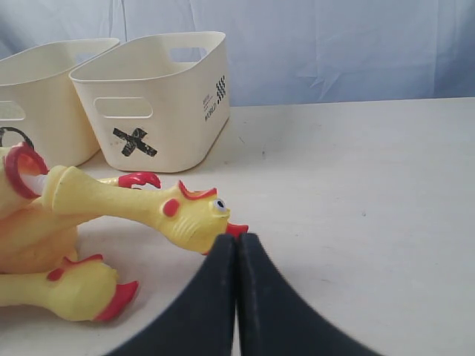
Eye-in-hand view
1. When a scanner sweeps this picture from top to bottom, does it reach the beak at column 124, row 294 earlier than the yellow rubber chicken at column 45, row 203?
no
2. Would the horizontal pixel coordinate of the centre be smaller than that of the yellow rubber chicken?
no
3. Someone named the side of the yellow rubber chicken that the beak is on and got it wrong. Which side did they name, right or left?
left
